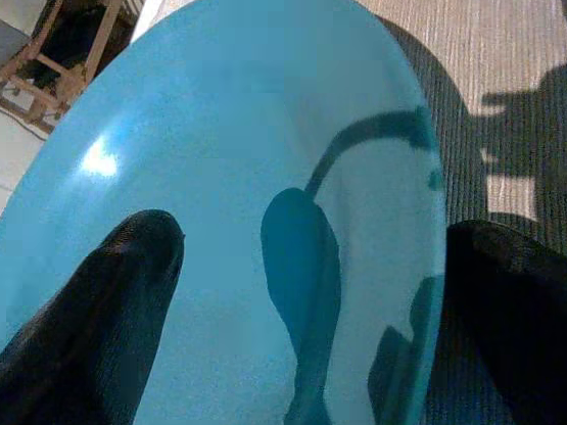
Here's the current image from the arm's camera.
> distance camera the plate seen at (265, 115)
Roughly is fine.
I'd estimate 15 cm.
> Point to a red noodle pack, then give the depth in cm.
No red noodle pack in view, so I can't say.
